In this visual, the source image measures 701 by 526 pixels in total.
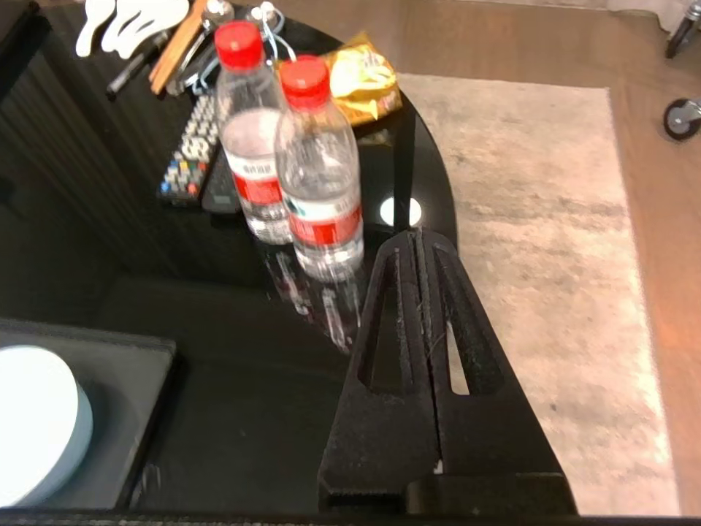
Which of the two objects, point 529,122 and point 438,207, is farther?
point 529,122

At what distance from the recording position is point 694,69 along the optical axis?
4.183ft

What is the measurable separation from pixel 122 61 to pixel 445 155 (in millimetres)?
725

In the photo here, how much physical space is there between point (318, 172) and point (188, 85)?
1.298 ft

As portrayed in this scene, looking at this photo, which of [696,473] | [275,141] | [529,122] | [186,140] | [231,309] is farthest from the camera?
[529,122]

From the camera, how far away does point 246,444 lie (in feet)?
1.222

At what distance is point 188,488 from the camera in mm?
355

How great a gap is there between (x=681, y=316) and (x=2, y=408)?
103.9 cm

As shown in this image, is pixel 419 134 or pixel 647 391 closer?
pixel 419 134

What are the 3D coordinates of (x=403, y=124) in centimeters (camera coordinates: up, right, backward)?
(17.2, 6.6, -58.4)

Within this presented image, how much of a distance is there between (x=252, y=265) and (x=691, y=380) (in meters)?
0.808

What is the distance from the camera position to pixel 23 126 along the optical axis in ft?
2.049

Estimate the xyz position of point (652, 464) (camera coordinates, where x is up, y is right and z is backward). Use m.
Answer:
(-0.327, 0.489, -0.728)

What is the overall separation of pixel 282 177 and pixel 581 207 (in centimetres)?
87.2

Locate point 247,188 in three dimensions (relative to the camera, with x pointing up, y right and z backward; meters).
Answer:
(0.066, -0.092, -0.424)

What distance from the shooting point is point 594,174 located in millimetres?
1075

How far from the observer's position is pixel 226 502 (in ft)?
1.148

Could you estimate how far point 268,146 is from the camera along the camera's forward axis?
0.390 m

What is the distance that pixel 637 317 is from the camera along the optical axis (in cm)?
87.2

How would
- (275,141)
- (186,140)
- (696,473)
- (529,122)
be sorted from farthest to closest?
(529,122)
(696,473)
(186,140)
(275,141)

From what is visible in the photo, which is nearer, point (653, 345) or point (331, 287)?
point (331, 287)

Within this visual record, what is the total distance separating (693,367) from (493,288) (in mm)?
383

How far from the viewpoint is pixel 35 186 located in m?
0.557
